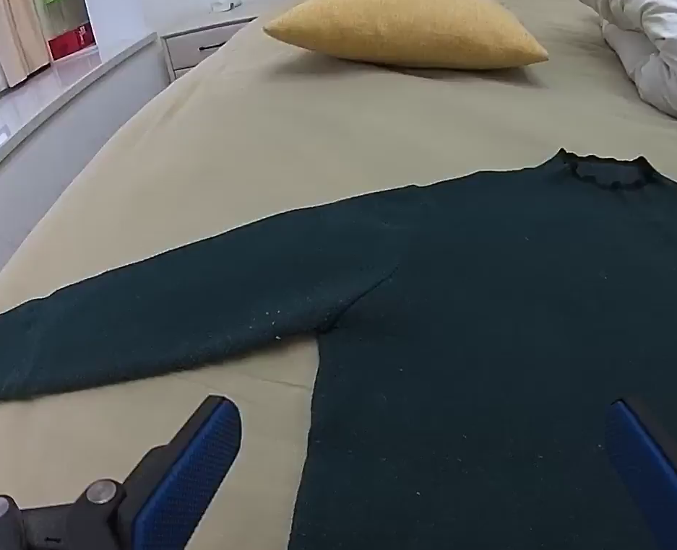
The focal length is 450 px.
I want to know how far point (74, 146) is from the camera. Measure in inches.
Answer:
49.8 inches
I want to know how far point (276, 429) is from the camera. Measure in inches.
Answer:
9.5 inches
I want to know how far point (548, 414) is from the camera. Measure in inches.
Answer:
8.4 inches
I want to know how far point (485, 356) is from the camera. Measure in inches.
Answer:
9.8 inches
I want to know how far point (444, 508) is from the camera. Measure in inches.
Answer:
7.2 inches
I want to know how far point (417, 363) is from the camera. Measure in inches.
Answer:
9.9 inches
